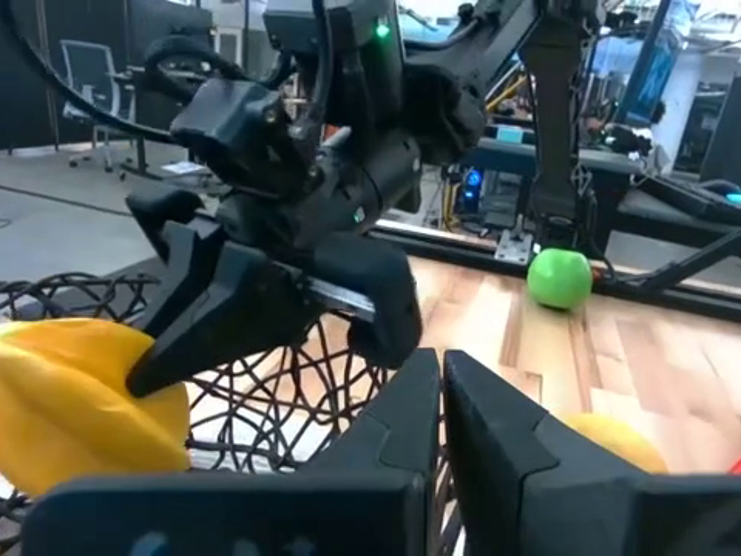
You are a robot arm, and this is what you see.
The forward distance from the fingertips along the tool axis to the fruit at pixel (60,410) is 6.5 cm.
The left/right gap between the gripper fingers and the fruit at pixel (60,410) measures 13.9 cm to the left.
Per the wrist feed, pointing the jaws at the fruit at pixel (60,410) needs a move down.
